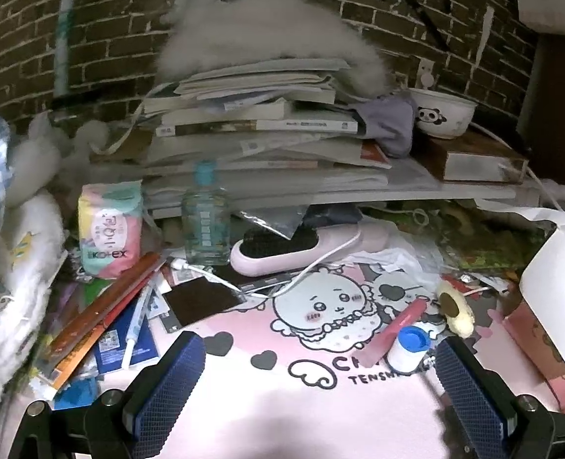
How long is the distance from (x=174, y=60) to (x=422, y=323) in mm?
462

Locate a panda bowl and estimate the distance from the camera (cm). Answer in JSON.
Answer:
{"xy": [442, 112], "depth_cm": 35.5}

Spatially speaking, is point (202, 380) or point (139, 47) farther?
point (139, 47)

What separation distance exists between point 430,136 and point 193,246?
13.97 inches

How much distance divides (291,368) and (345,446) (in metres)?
0.078

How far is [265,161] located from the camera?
1.140ft

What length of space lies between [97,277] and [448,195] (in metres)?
0.429

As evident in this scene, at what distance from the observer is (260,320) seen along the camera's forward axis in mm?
269

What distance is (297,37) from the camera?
39.0 cm

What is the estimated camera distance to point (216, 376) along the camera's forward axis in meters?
0.214

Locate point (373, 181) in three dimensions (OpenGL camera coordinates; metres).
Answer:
(0.106, 0.058, -0.343)

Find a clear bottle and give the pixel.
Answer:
[205,217]

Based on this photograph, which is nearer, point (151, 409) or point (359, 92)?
point (151, 409)

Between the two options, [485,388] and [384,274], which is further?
[384,274]

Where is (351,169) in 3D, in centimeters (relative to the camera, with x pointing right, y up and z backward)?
(8.2, 7.3, -35.2)

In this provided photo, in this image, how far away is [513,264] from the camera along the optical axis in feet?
1.067

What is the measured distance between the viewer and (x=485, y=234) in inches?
15.83

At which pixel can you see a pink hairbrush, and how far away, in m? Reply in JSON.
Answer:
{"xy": [293, 247], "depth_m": 0.318}

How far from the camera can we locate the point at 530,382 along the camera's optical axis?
7.84 inches

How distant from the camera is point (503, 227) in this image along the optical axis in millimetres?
417
